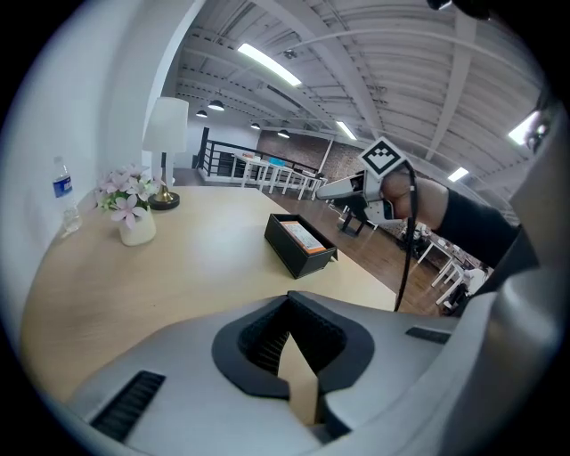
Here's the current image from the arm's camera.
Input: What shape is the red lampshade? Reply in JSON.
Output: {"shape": "roughly cylindrical", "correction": "the lampshade is white, not red"}
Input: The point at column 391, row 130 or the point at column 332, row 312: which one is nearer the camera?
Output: The point at column 332, row 312.
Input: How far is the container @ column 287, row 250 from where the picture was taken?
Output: ~0.38 metres.
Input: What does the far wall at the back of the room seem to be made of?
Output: Part of it seems to be made of brick.
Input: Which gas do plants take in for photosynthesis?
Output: Carbon dioxide
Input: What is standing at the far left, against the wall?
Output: A clear plastic bottle
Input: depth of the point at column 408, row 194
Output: ~0.17 metres.
